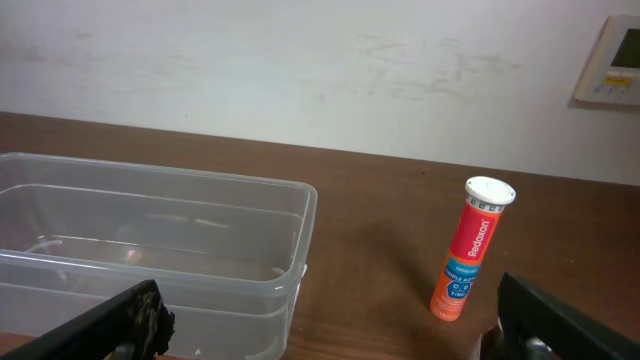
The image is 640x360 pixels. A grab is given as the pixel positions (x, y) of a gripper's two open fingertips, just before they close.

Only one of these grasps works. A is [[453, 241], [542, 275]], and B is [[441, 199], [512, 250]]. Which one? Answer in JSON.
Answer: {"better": "B", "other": "misses"}

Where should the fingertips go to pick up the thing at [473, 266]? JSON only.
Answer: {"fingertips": [[443, 208], [517, 234]]}

